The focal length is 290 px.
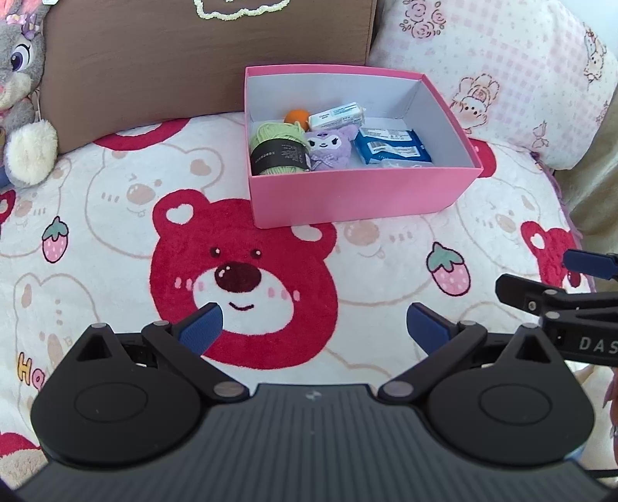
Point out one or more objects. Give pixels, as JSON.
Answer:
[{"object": "blanket", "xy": [27, 370]}]

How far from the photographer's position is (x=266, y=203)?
0.31 metres

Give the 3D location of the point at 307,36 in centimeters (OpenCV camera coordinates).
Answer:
(-0.6, -29.1, 34.4)

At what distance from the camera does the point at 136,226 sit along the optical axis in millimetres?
343

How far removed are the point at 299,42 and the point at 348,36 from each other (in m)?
0.07

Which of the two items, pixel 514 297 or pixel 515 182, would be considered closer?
pixel 514 297

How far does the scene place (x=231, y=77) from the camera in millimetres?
379

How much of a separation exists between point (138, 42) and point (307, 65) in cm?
27.0

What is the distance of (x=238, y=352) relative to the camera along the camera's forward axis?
28.6 cm

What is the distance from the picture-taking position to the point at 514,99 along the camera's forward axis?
0.42 m

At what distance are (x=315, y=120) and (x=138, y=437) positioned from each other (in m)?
0.42

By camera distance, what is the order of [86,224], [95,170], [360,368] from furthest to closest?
[95,170], [86,224], [360,368]

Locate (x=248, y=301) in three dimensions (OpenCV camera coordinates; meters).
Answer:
(-0.071, 0.073, 0.318)

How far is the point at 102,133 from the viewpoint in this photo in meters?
0.39

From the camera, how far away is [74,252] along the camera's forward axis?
0.31 meters

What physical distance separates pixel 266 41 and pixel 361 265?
1.117 feet

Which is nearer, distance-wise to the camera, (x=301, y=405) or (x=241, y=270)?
(x=301, y=405)

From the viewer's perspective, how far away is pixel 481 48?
34.7 centimetres
